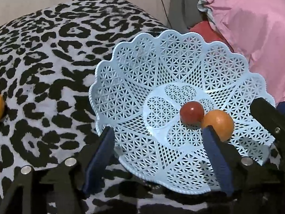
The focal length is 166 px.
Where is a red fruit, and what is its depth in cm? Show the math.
Position in the image: (190, 113)
Edge pixels: (188, 127), (195, 101)
Size in pixels = sqrt((195 - 188)^2 + (127 - 101)^2) = 27 px
Real size: about 3.2 cm
Depth = focal length * real size / size in pixels = 166 * 3.2 / 27 = 19.7 cm
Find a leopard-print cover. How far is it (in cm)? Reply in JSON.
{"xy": [47, 58], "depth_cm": 24.5}
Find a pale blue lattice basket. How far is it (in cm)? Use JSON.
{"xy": [120, 74], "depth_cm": 20.5}
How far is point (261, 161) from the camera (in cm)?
12.3
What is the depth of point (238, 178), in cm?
6.2
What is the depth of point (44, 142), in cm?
15.6
